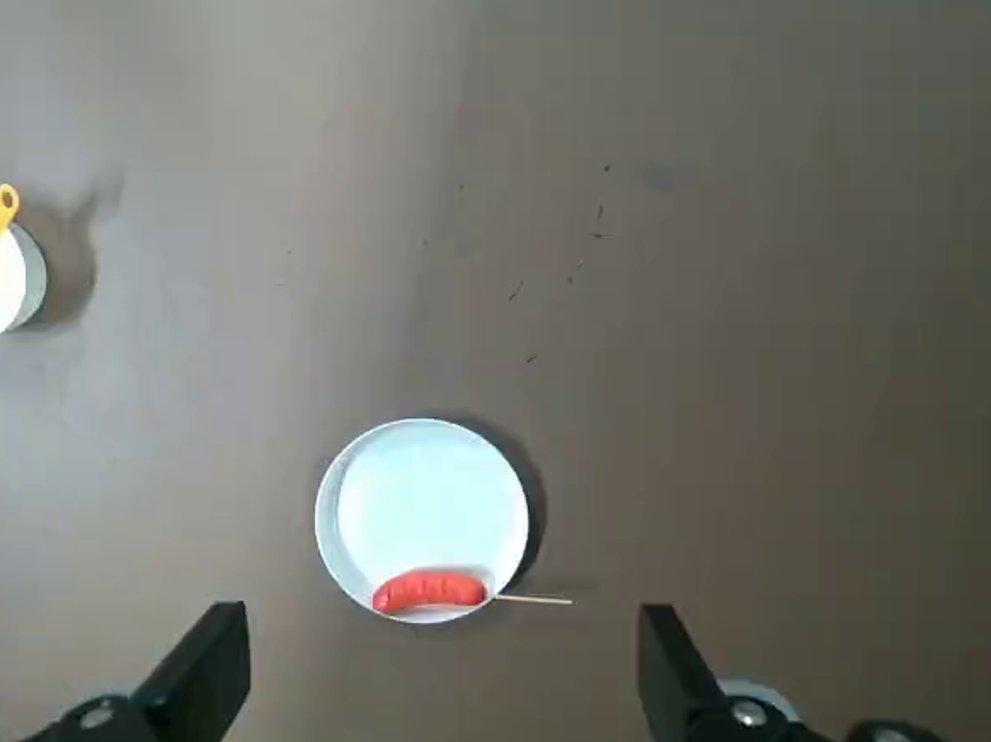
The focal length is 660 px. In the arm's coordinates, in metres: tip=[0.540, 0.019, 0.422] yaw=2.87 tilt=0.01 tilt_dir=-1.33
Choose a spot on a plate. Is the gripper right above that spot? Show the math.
Plate: at (419, 494)
Spot straight below the gripper: (478, 389)
Offset right in the image ~ -0.052 m
Offset up in the image ~ -0.091 m
Image right, in the arm's axes = (cos(yaw), sin(yaw)) = (cos(2.87), sin(2.87)) = (-0.963, 0.268)
Image up, in the arm's axes = (-sin(yaw), cos(yaw)) = (-0.268, -0.963)
Move = offset right * image right + offset up * image up = -0.052 * (-0.963, 0.268) + (-0.091) * (-0.268, -0.963) = (0.074, 0.074) m
New position = tip + move = (0.540, 0.019) + (0.074, 0.074) = (0.614, 0.093) m
Length of the move = sqrt(0.074**2 + 0.074**2) = 0.105 m
Lined up (within 0.02 m)? 0.105 >= 0.02, so no
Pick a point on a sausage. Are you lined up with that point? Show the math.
Sausage: at (423, 587)
Spot straight below the gripper: (478, 389)
Offset right in the image ~ -0.050 m
Offset up in the image ~ -0.168 m
Image right, in the arm's axes = (cos(yaw), sin(yaw)) = (cos(2.87), sin(2.87)) = (-0.963, 0.268)
Image up, in the arm's axes = (-sin(yaw), cos(yaw)) = (-0.268, -0.963)
Move = offset right * image right + offset up * image up = -0.050 * (-0.963, 0.268) + (-0.168) * (-0.268, -0.963) = (0.093, 0.148) m
New position = tip + move = (0.540, 0.019) + (0.093, 0.148) = (0.633, 0.167) m
Length of the move = sqrt(0.093**2 + 0.148**2) = 0.175 m
Lined up (within 0.02 m)? 0.175 >= 0.02, so no
